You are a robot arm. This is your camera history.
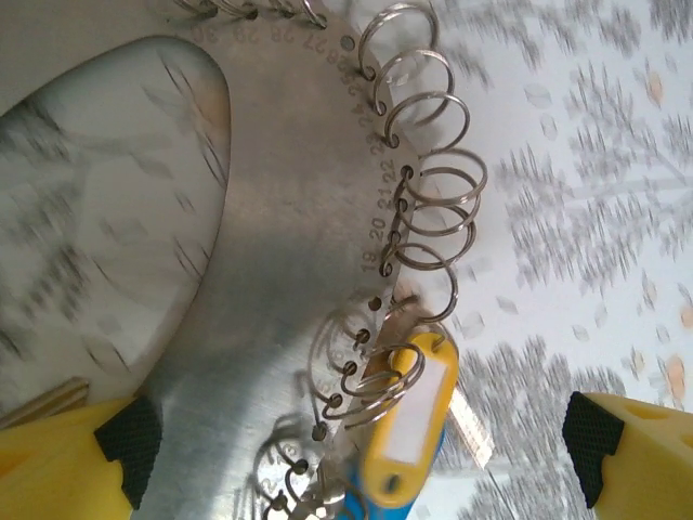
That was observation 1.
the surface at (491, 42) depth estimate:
133 millimetres.
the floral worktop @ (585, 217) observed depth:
151 millimetres.
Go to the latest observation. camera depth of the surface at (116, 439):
81 millimetres.
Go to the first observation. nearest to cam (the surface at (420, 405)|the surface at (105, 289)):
The surface at (105, 289).
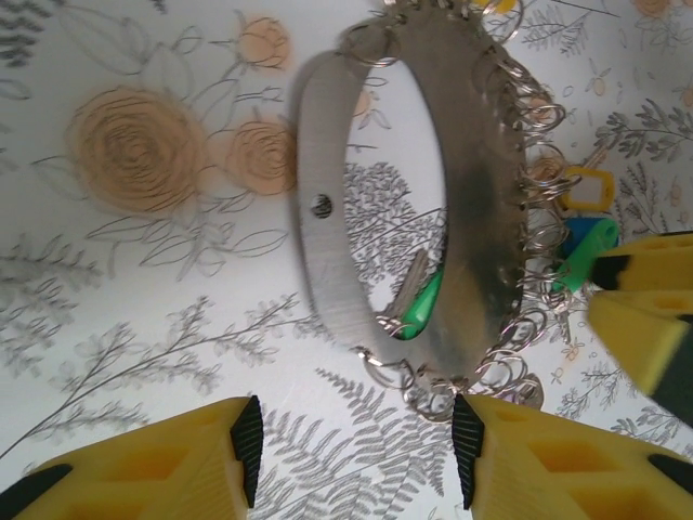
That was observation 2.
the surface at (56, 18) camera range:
122 millimetres.
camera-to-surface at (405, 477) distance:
192 millimetres.
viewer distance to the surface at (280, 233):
157 millimetres.
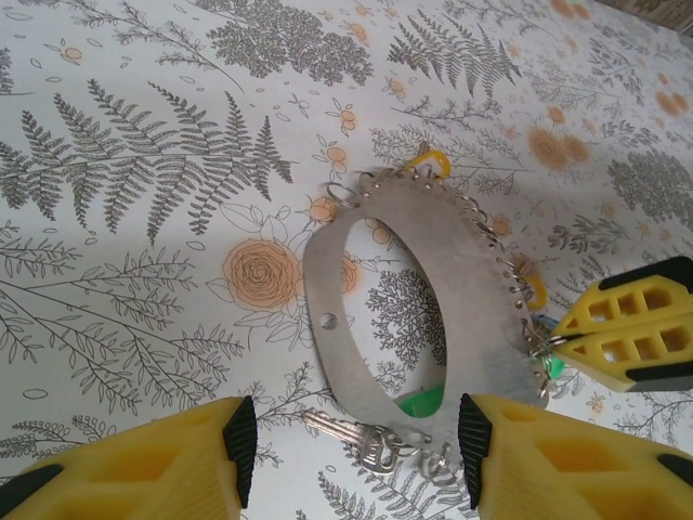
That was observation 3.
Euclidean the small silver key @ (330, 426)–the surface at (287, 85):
216 millimetres.
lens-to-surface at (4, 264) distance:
177 millimetres.
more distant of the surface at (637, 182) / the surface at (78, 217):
The surface at (637, 182).
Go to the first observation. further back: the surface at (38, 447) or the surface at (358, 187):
The surface at (358, 187).
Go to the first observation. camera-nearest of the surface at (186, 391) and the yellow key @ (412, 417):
The surface at (186, 391).
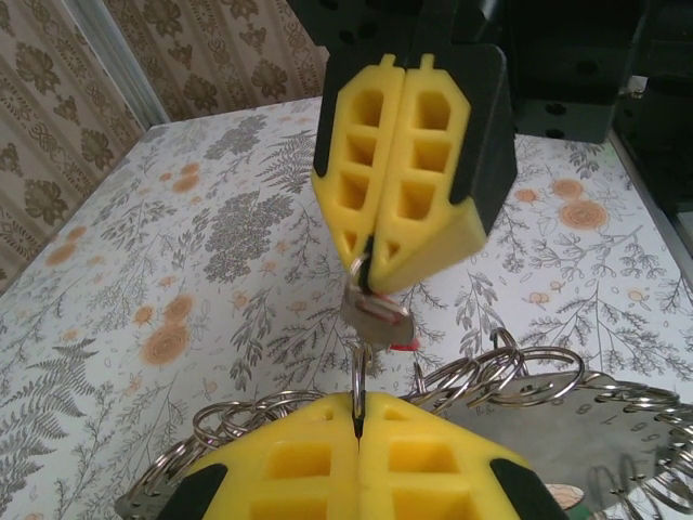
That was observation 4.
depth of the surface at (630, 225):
359 millimetres.
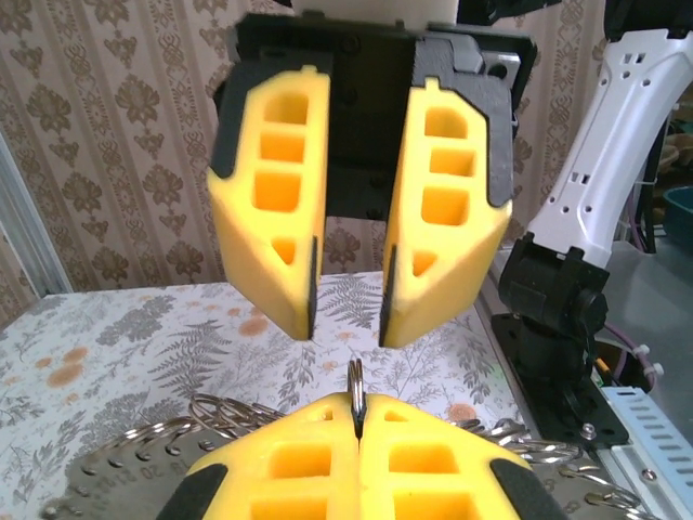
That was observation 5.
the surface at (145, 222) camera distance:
723 millimetres.
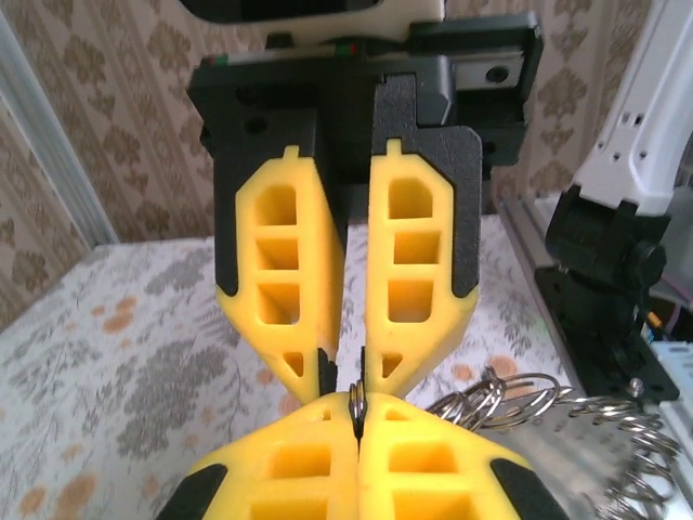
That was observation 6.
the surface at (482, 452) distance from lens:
66 millimetres.
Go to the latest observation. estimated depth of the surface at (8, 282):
635 millimetres.
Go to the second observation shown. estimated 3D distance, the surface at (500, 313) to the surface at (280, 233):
119 millimetres.
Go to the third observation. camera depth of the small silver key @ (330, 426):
205 millimetres.
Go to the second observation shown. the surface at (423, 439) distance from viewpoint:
195 millimetres.
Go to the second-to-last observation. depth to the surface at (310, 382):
476 millimetres.
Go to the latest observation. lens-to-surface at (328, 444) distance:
71 millimetres.
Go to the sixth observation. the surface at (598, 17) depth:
553 millimetres.
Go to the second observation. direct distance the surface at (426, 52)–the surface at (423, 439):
172 millimetres.
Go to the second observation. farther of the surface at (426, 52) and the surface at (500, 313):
The surface at (500, 313).
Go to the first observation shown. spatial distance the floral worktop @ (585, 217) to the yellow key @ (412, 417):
95 millimetres.
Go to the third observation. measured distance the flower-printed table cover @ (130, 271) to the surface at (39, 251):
38 millimetres.
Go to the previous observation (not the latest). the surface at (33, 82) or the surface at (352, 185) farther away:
The surface at (33, 82).
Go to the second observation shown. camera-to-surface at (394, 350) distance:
183 millimetres.
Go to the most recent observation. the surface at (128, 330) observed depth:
541 millimetres.
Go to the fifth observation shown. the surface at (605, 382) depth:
443 millimetres.
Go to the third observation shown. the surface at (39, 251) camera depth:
185 millimetres.
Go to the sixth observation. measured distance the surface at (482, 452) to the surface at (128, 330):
569 millimetres.
